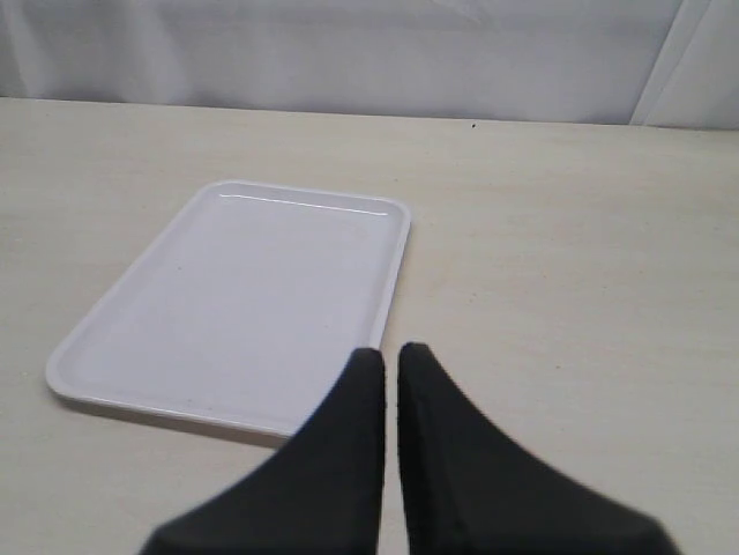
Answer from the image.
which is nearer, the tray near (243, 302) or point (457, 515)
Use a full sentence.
In this photo, of the tray near (243, 302) and point (457, 515), the one closer to the camera is point (457, 515).
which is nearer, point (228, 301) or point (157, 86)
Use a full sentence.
In this photo, of point (228, 301) and point (157, 86), the one closer to the camera is point (228, 301).
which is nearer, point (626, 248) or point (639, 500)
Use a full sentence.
In this photo, of point (626, 248) and point (639, 500), the one closer to the camera is point (639, 500).
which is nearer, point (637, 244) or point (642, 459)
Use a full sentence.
In this photo, of point (637, 244) and point (642, 459), the one closer to the camera is point (642, 459).
